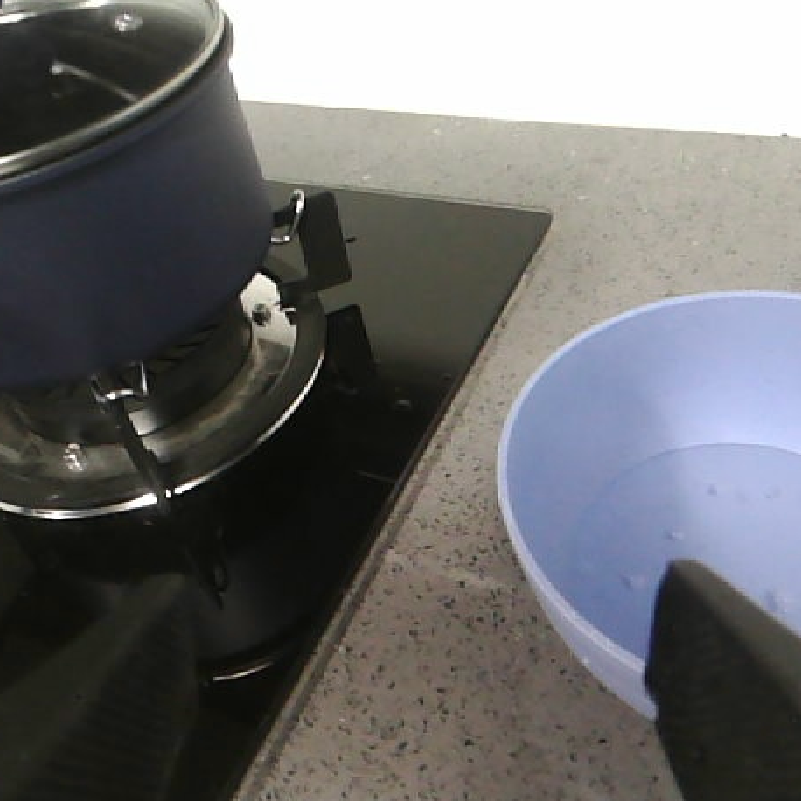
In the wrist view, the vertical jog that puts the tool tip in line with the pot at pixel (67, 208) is 3.2 centimetres up.
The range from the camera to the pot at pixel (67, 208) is 26.4 centimetres.
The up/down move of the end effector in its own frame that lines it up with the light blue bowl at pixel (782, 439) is 4.9 centimetres down.
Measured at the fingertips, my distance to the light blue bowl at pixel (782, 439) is 22.2 centimetres.
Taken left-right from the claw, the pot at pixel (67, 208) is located 10.9 centimetres to the left.
